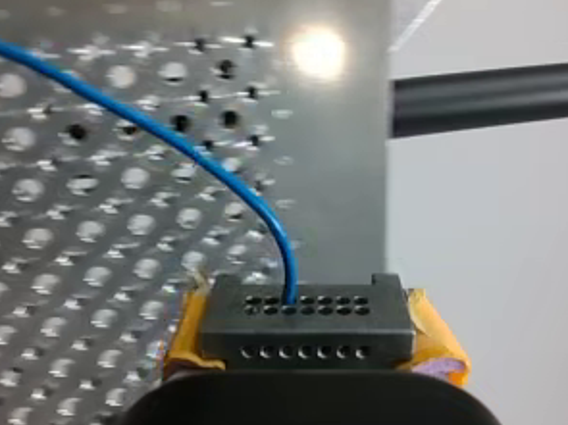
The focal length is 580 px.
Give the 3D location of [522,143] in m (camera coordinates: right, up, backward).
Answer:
(0.135, 0.039, -0.326)

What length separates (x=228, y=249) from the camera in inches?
10.11

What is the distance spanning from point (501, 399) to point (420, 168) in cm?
17.7

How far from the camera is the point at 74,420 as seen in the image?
0.262 meters

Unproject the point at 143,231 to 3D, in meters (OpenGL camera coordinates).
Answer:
(-0.059, -0.008, -0.245)

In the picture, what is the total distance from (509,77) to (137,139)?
0.621 ft

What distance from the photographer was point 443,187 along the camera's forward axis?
0.323 metres

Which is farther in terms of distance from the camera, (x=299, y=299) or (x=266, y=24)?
(x=266, y=24)

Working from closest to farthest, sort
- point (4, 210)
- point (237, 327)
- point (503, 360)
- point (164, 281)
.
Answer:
point (237, 327), point (4, 210), point (164, 281), point (503, 360)

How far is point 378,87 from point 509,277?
17.0cm

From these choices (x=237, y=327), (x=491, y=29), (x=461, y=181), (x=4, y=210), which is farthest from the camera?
(x=461, y=181)

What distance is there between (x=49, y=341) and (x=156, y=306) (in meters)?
0.046

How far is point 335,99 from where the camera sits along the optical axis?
0.249 meters

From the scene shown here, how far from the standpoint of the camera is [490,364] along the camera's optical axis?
371 millimetres

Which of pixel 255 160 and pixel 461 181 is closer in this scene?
pixel 255 160

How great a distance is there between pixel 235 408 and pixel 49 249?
0.609 ft

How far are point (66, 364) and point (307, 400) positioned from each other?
20.6 cm

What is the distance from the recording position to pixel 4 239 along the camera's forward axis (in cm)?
23.3

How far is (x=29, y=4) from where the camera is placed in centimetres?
21.3

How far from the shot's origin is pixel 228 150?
0.245 m

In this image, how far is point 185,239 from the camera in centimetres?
25.1

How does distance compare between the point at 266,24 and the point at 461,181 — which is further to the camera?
the point at 461,181

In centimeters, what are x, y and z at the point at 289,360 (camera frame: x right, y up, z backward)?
(0.1, -2.8, -10.7)
